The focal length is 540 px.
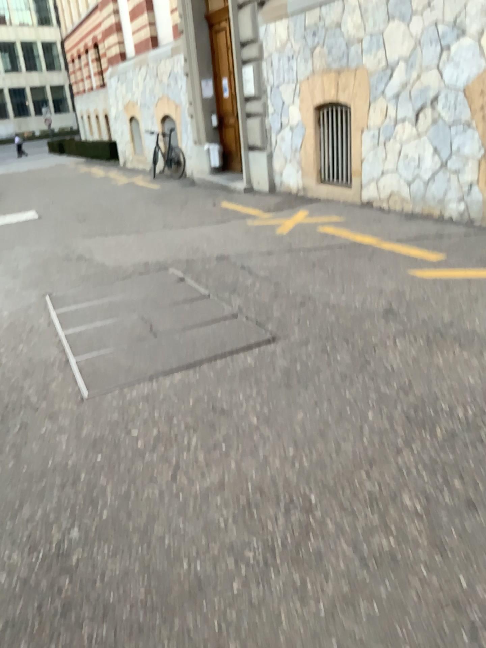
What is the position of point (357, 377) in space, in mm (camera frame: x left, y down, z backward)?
(-570, 298, -2684)

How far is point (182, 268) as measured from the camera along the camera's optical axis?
495cm

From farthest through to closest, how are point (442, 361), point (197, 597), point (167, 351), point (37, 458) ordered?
point (167, 351) > point (442, 361) > point (37, 458) > point (197, 597)

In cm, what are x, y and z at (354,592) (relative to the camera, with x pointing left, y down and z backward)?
(-32, 78, -154)

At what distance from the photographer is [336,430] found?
229 centimetres

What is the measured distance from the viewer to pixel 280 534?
5.85ft

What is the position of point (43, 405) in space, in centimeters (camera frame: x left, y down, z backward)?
(105, 47, -287)

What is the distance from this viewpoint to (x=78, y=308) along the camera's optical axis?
13.8 feet

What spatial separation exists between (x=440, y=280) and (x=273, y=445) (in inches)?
84.8

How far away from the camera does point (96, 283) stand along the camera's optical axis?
15.8 ft

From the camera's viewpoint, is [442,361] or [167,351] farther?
[167,351]

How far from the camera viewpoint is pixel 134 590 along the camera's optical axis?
5.44 ft

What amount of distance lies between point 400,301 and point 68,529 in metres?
2.46

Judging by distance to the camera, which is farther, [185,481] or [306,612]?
[185,481]

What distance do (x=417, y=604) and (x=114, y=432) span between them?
1509 mm

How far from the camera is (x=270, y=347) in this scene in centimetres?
315

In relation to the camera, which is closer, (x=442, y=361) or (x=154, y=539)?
(x=154, y=539)

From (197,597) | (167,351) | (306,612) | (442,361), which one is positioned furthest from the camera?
(167,351)

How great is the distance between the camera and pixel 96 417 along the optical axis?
8.73 feet

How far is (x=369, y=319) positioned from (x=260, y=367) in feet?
2.76

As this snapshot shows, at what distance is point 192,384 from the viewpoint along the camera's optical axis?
112 inches

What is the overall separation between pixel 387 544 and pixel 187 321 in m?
2.28

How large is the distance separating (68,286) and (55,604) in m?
3.54
